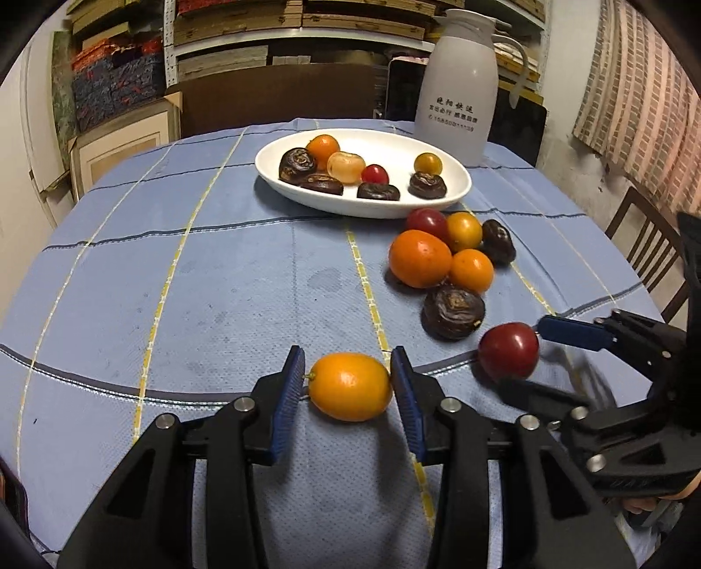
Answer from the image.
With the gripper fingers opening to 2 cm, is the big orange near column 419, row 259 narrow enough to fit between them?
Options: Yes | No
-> No
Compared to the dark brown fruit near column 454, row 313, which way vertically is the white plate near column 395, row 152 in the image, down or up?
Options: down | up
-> up
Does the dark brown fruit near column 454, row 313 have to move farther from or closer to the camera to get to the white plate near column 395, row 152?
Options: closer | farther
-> farther
